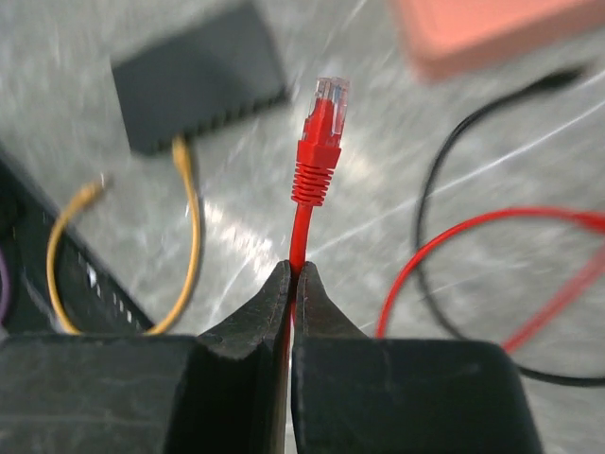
estimated 3D distance, point [95, 51] to point [553, 134]: 45.9 centimeters
estimated 3D distance, point [148, 272] to point [399, 186]: 25.2 centimeters
estimated 3D distance, point [114, 320] to point [333, 156]: 33.6 centimeters
point [148, 272] range from camera: 36.4 centimeters
